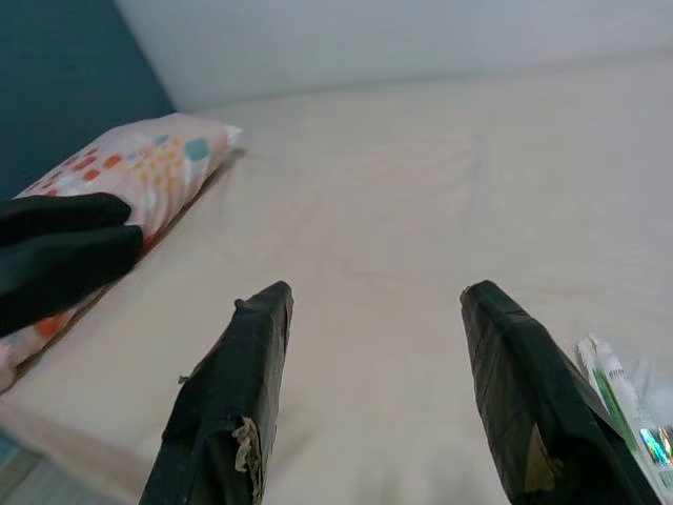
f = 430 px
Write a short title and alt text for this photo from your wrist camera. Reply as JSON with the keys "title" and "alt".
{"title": "Gripper over a pale bed", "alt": "Two dark, tape-wrapped gripper fingers reach over a pale sheet, with a patterned pink pillow at the left and a white and green package at the lower right."}

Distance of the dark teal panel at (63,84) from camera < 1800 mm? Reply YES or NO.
YES

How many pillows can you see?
You can see one pillow.

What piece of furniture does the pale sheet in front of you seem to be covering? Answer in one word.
Bed

